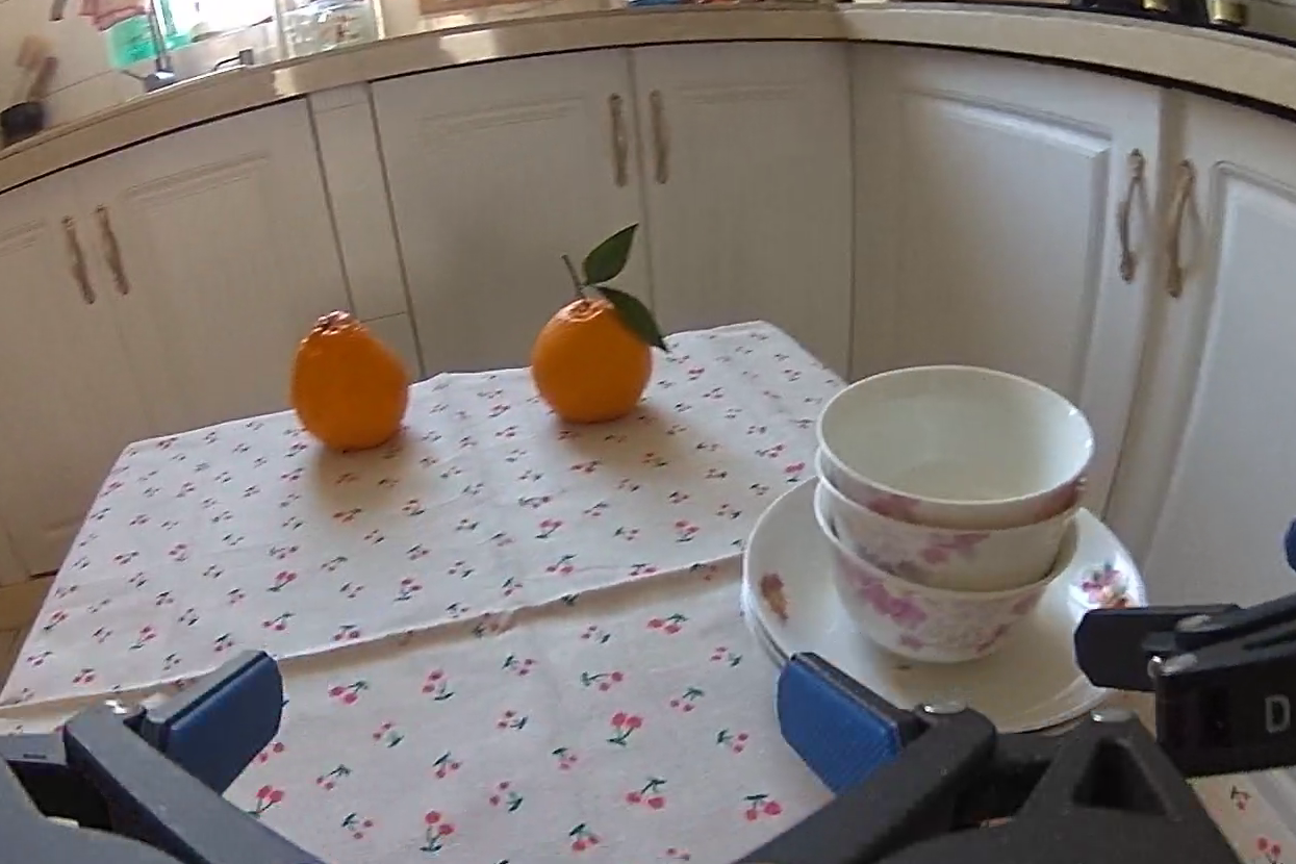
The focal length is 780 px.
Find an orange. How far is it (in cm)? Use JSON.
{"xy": [351, 389], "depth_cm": 49.9}
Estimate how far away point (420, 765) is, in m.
0.297
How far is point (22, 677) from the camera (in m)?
0.357
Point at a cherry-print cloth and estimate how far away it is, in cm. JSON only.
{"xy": [496, 610], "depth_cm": 37.4}
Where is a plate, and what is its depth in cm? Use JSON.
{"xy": [1034, 685], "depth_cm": 26.2}
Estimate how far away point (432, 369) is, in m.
1.204
